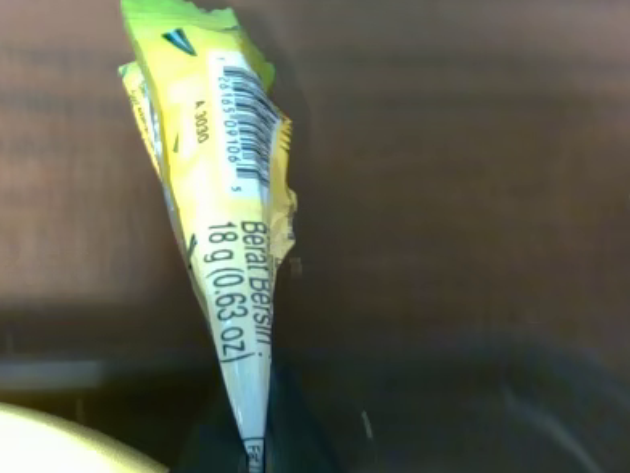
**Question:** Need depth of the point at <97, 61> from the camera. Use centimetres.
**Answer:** 13.0

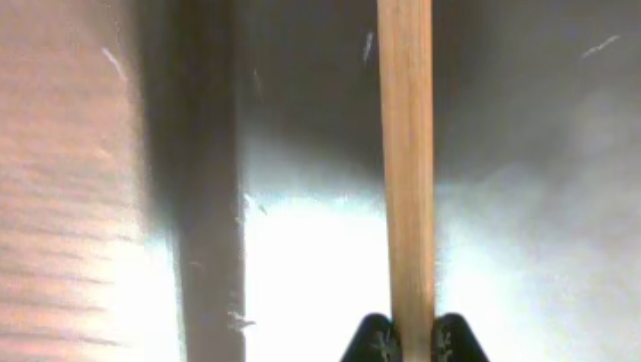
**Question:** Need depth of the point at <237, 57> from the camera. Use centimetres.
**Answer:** 11.6

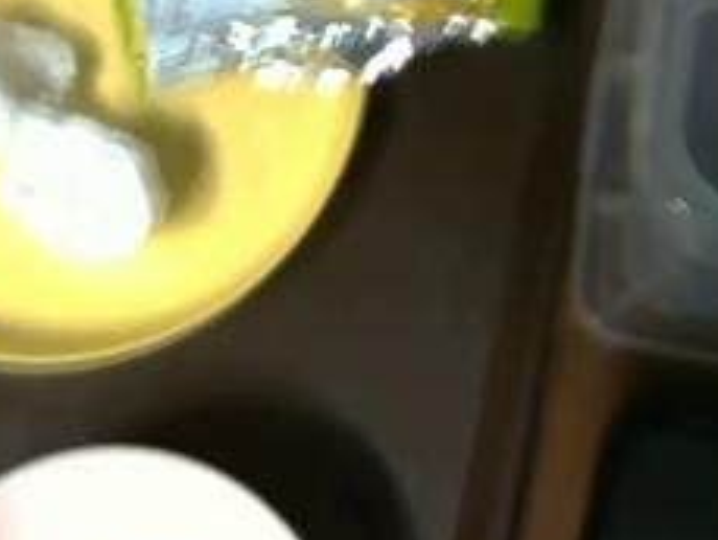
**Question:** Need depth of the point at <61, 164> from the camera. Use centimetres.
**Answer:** 29.6

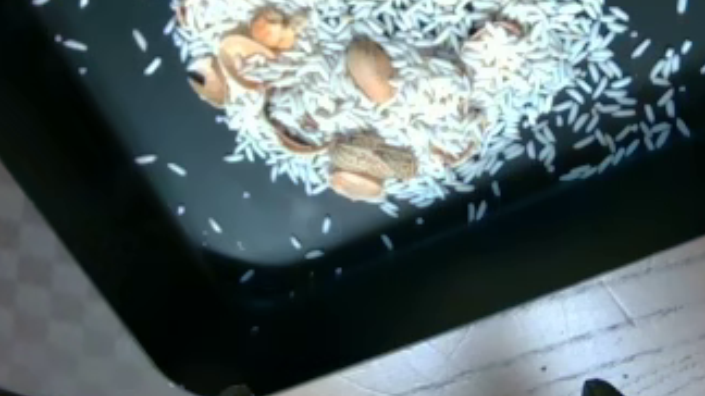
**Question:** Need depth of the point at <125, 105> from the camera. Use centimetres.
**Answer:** 22.9

